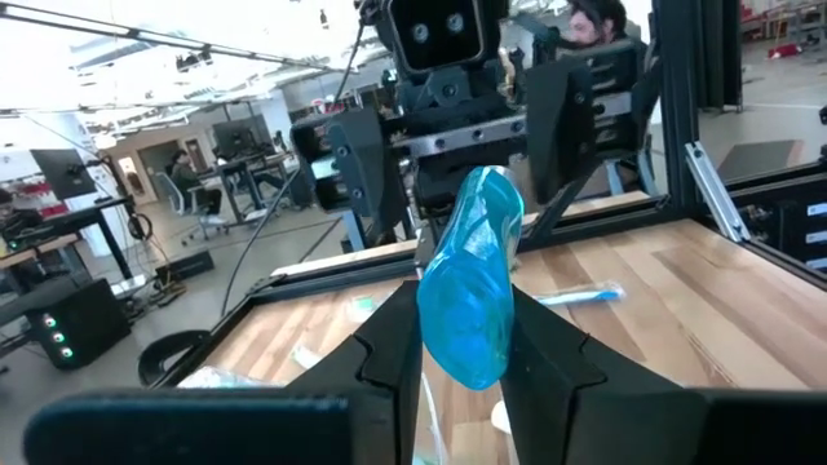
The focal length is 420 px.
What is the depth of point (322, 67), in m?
4.709
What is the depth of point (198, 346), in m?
0.587
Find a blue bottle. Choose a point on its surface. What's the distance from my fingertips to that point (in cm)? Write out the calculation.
Where the fingertips would meet: pixel (455, 309), depth ≈ 11.0 cm
Blue bottle: pixel (463, 295), depth ≈ 9.6 cm
Forward = object depth - fingertip depth = 9.6 - 11.0 = -1.4 cm
Right of the fingertips ≈ 0.1 cm
Down from the fingertips ≈ -0.6 cm
Total distance = √(forward² + right² + down²) = √((-1.4)² + 0.1² + (-0.6)²) = 1.5 cm
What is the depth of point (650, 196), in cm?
70.8
